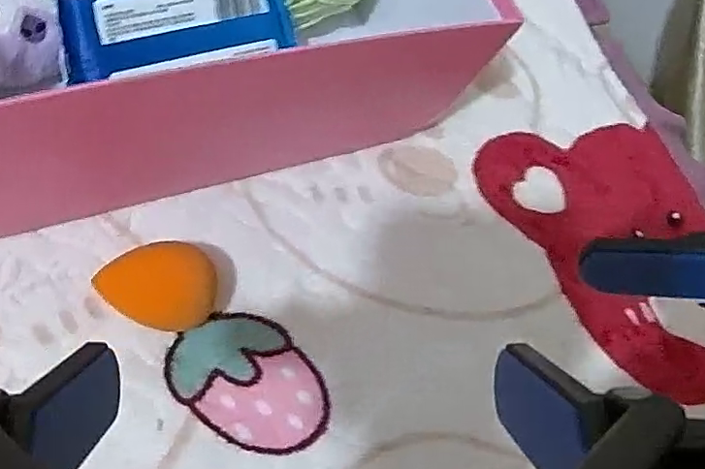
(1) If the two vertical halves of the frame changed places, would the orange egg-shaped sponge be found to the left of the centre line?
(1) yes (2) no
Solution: (2) no
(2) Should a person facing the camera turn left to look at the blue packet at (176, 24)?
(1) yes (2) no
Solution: (2) no
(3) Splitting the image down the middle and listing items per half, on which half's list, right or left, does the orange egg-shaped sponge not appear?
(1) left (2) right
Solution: (2) right
